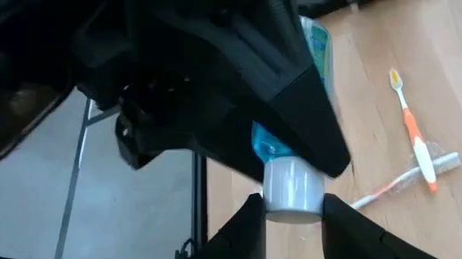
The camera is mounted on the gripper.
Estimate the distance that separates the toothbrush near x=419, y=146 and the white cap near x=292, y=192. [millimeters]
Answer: 297 mm.
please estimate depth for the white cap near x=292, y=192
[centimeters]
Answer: 9.5 cm.
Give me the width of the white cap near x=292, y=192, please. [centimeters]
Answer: 2.1 cm.
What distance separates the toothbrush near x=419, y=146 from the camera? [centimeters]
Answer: 33.8 cm.
